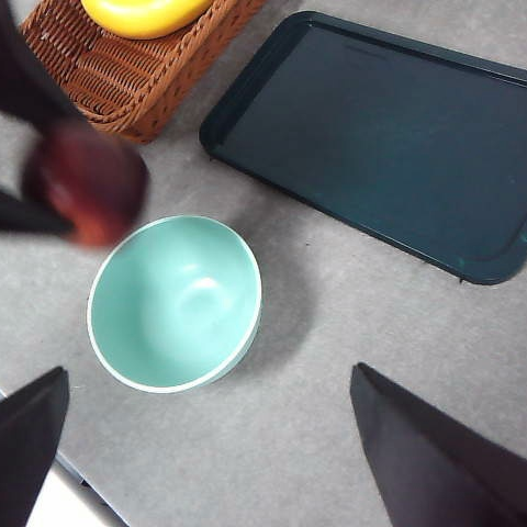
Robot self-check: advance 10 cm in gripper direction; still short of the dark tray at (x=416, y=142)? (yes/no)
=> Yes
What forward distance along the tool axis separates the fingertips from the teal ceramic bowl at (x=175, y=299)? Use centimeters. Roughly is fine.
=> 24 cm
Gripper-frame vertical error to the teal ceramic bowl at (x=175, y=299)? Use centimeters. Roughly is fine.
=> 9 cm down
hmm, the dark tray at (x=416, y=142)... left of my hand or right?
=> Right
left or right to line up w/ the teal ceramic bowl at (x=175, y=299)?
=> Left
